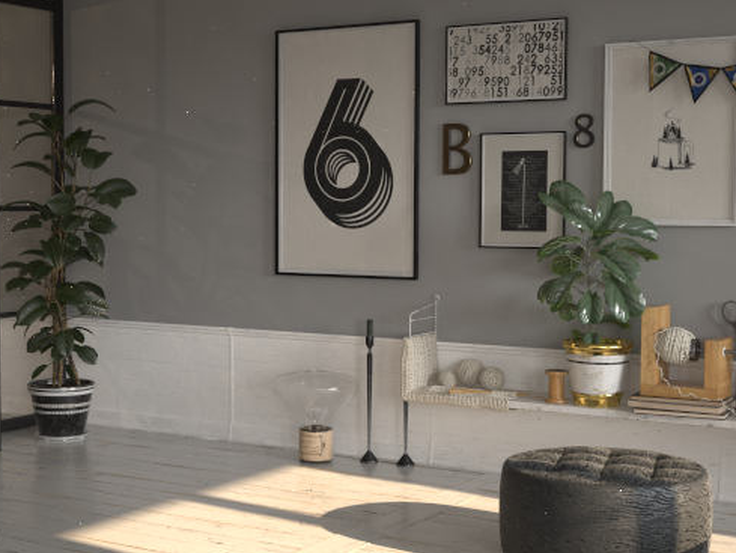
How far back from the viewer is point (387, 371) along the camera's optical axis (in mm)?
6538

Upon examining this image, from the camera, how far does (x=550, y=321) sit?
6.11 metres

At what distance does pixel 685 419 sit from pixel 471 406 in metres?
0.95

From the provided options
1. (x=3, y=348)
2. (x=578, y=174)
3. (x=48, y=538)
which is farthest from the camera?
(x=3, y=348)

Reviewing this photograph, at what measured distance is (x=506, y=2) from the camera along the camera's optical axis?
614 centimetres

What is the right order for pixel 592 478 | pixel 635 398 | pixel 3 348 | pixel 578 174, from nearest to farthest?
pixel 592 478, pixel 635 398, pixel 578 174, pixel 3 348

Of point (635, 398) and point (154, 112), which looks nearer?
point (635, 398)

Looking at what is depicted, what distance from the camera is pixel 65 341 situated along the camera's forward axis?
6765 mm

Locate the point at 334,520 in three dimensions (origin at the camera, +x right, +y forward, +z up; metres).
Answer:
(-0.13, 5.28, -0.97)

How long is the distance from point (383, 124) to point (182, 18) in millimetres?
1371

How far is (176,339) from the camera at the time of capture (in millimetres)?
7175

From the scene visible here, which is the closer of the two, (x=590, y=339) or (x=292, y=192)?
(x=590, y=339)

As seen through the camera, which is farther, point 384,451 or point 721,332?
point 384,451

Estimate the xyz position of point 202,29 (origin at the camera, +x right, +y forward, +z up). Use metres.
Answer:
(-0.87, 6.99, 1.30)

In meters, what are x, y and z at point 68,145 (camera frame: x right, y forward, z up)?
(-1.56, 6.86, 0.68)

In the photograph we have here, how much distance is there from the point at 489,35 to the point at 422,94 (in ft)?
1.44

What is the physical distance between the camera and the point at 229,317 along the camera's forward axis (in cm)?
699

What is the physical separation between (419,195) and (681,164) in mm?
1267

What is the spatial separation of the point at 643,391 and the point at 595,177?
987 mm

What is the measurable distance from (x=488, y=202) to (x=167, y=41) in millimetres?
2079

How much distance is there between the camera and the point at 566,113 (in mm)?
6021

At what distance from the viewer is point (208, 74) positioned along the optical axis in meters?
6.99

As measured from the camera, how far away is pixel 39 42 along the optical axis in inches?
289
